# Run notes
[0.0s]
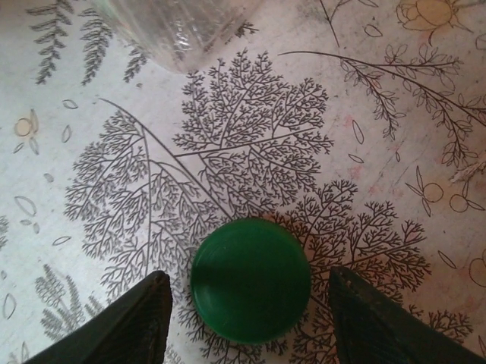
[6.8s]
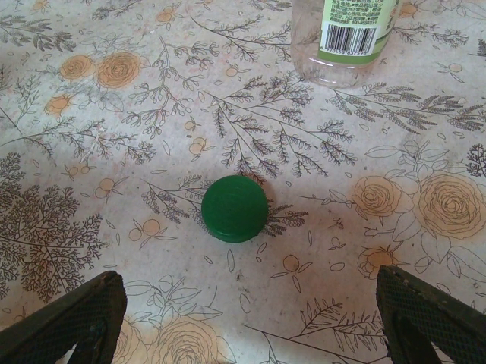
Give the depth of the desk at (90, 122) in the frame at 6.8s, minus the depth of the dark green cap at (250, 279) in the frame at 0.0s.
0.132 m.

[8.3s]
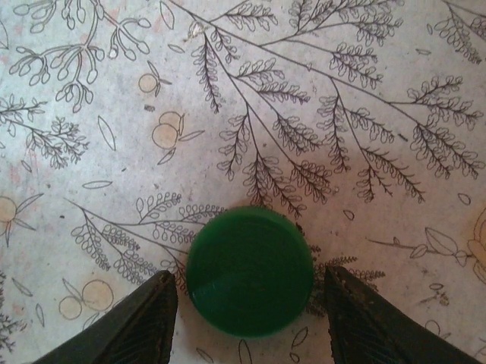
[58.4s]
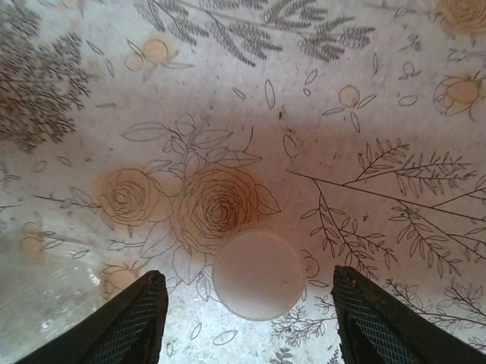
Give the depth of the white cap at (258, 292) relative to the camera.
Roughly 0.122 m.

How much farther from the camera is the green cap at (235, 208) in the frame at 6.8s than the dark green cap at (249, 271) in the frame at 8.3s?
0.084 m.

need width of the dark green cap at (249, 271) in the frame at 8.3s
Roughly 0.038 m.

